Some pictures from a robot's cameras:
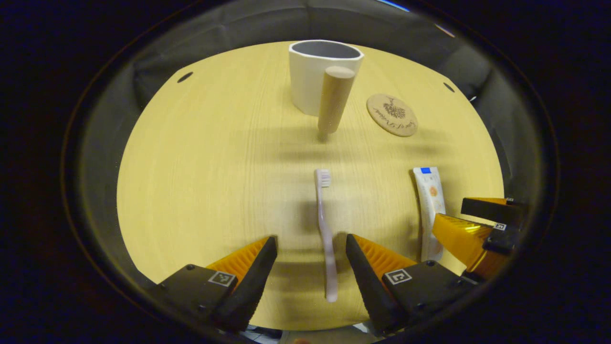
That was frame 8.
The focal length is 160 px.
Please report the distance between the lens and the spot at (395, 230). The spot at (395, 230) has a depth from the camera of 6.1 in.
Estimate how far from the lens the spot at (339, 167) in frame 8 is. The spot at (339, 167) in frame 8 appears at a camera distance of 7.0 in.
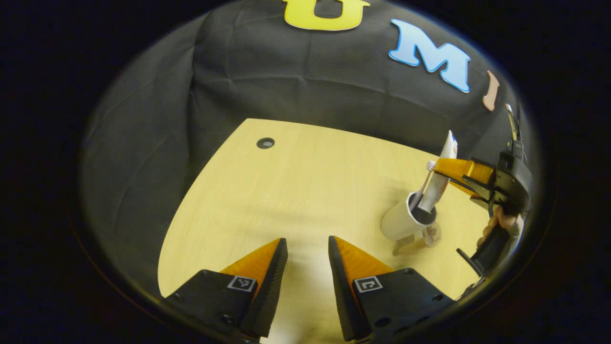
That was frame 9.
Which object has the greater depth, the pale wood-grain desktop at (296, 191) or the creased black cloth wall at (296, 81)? Between the pale wood-grain desktop at (296, 191) and the creased black cloth wall at (296, 81), the greater distance from the camera belongs to the creased black cloth wall.
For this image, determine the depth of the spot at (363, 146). From the look of it, the spot at (363, 146) is 20.3 in from the camera.
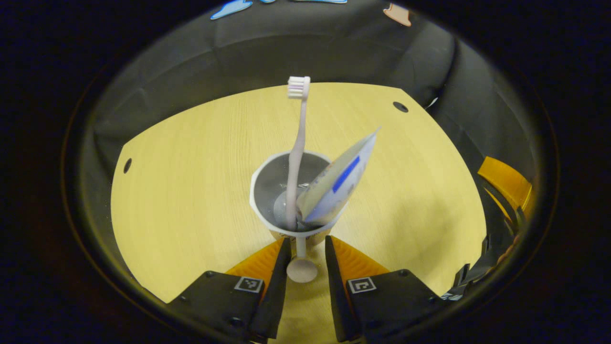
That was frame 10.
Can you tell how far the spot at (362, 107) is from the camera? The distance between the camera and the spot at (362, 107) comes out to 13.4 in.
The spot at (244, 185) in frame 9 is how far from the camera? Seen from the camera, the spot at (244, 185) in frame 9 lies at a depth of 14.4 in.
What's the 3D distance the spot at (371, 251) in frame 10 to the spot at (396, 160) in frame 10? Measured point to point, the spot at (371, 251) in frame 10 and the spot at (396, 160) in frame 10 are 8.0 in apart.
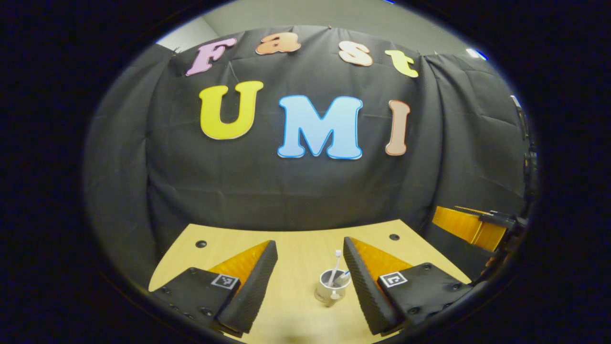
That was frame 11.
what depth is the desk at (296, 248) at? From the lens, the desk at (296, 248) is about 22.2 in away.
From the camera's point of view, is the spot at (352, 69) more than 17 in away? Yes
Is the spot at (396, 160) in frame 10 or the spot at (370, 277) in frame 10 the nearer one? Between the spot at (396, 160) in frame 10 and the spot at (370, 277) in frame 10, the lens is nearest to the spot at (370, 277) in frame 10.
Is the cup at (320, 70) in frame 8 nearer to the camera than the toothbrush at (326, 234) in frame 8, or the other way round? Checking the toothbrush at (326, 234) in frame 8 against the cup at (320, 70) in frame 8, the one with less depth is the cup.
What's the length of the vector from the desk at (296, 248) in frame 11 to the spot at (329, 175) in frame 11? The direct distance between the desk at (296, 248) in frame 11 and the spot at (329, 175) in frame 11 works out to 15.9 in.
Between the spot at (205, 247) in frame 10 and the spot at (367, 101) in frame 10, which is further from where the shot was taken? Of the spot at (367, 101) in frame 10 and the spot at (205, 247) in frame 10, the one sitting further away is the spot at (367, 101) in frame 10.
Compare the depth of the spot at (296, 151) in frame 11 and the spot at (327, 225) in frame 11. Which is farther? Seen from the camera, of the spot at (296, 151) in frame 11 and the spot at (327, 225) in frame 11 the further one is the spot at (327, 225) in frame 11.
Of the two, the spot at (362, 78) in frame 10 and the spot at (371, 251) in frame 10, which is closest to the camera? Of the spot at (371, 251) in frame 10 and the spot at (362, 78) in frame 10, the one nearer the lens is the spot at (371, 251) in frame 10.
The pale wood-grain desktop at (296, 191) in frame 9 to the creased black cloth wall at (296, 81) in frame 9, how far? The 3D distance between the pale wood-grain desktop at (296, 191) in frame 9 and the creased black cloth wall at (296, 81) in frame 9 comes to 17.9 in.
